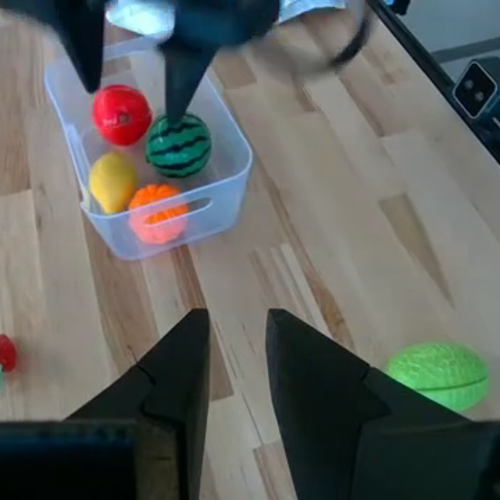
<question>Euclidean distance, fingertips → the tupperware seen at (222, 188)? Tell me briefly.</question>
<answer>The Euclidean distance from the gripper fingertips to the tupperware seen at (222, 188) is 24.9 centimeters.</answer>
